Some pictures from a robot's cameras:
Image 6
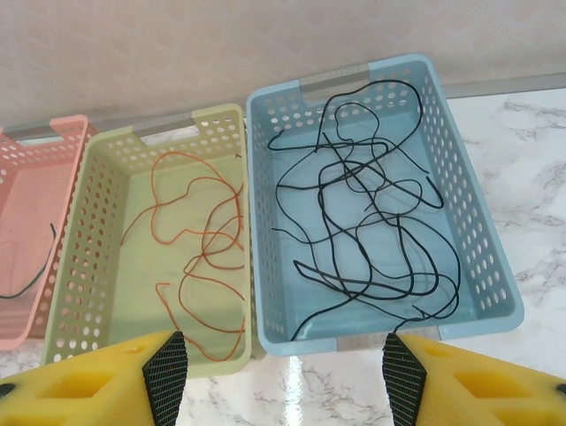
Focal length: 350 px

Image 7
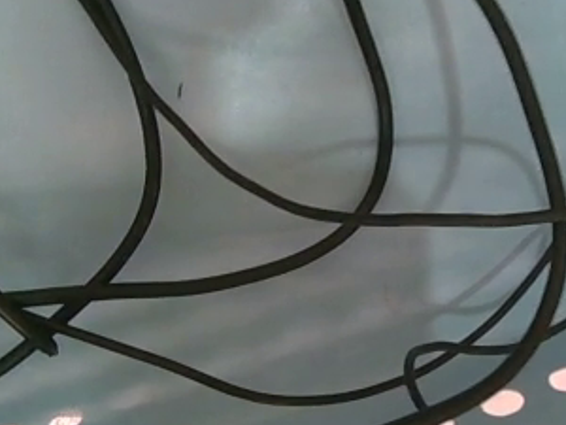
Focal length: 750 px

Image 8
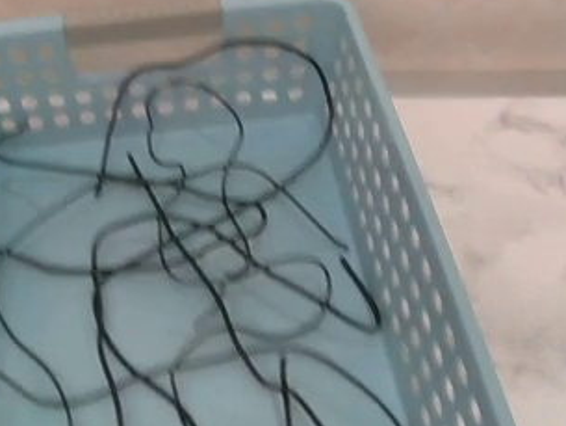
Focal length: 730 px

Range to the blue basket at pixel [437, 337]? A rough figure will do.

Its depth is about 297 millimetres.

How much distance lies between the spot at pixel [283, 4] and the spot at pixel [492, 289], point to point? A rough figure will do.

Close to 176 millimetres.

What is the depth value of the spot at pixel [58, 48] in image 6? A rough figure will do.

Maybe 457 millimetres.

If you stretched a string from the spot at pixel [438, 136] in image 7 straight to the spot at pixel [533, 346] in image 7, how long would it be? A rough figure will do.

It's about 46 millimetres.

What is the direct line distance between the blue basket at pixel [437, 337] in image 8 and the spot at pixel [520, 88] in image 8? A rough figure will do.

Around 227 millimetres, point to point.

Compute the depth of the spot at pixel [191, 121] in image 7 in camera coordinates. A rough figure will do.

It's roughly 137 millimetres from the lens.

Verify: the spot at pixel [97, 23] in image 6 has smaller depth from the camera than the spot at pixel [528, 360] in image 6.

No.

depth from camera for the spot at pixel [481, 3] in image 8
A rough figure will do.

Looks like 452 millimetres.

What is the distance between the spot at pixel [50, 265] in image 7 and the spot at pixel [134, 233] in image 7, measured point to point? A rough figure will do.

Somewhere around 16 millimetres.

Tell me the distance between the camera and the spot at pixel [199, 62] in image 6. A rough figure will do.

The spot at pixel [199, 62] in image 6 sits about 466 millimetres away.

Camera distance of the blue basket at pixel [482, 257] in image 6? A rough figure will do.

I'd say 310 millimetres.

